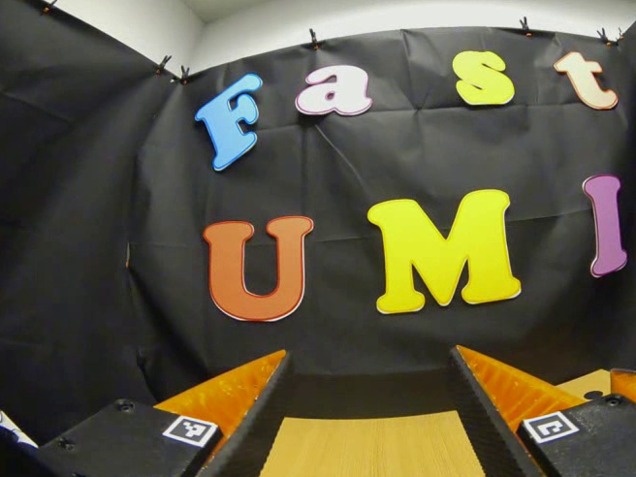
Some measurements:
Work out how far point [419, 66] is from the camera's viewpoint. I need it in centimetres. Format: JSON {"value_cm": 72.4}
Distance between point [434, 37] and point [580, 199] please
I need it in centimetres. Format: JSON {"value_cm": 70.5}
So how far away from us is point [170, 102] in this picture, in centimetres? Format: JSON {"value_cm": 88.9}
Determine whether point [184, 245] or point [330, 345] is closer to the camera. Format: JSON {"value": "point [330, 345]"}
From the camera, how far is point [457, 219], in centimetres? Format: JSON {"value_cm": 65.3}
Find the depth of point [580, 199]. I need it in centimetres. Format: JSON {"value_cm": 54.4}
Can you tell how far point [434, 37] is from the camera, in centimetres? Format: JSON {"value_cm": 72.6}
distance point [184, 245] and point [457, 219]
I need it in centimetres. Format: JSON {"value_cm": 71.5}
